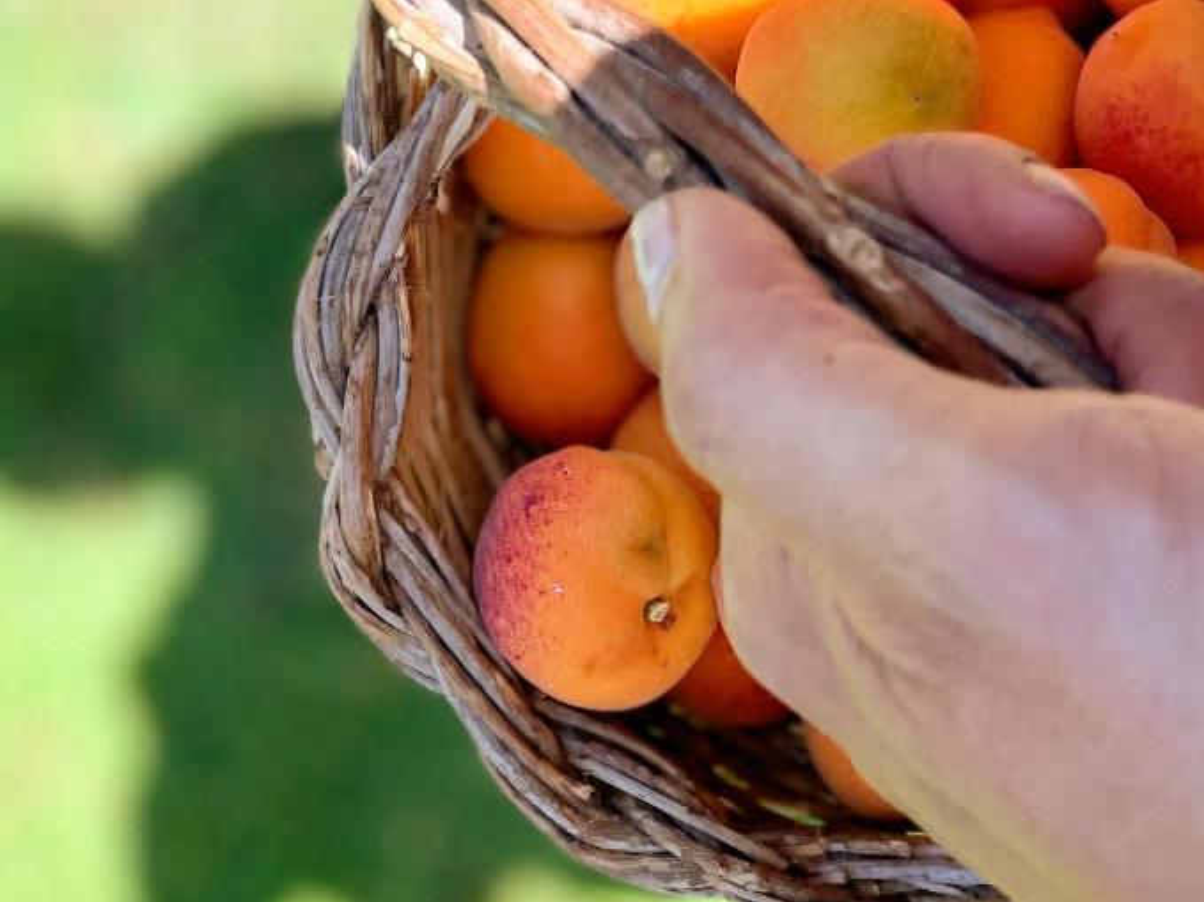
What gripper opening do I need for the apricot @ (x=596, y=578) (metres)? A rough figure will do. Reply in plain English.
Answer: The apricot @ (x=596, y=578) is approximately 0.05 m in width.
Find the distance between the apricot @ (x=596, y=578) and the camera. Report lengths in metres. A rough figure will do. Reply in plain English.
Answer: The distance between the lens and the apricot @ (x=596, y=578) is 0.43 m.
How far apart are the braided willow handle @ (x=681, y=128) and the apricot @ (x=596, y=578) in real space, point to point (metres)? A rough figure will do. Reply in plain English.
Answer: The distance from the braided willow handle @ (x=681, y=128) to the apricot @ (x=596, y=578) is 0.10 m.
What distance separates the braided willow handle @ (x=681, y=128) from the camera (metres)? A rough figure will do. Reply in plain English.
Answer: The braided willow handle @ (x=681, y=128) appears at a camera distance of 0.35 m.
